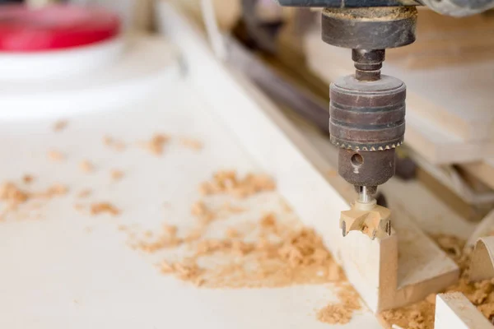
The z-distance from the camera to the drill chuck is 0.679 m.
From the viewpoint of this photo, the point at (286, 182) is 0.969 m away.
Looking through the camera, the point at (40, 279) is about 0.845 m away.
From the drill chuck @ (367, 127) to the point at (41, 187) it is 0.451 m.
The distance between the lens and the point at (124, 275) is 0.848 m.
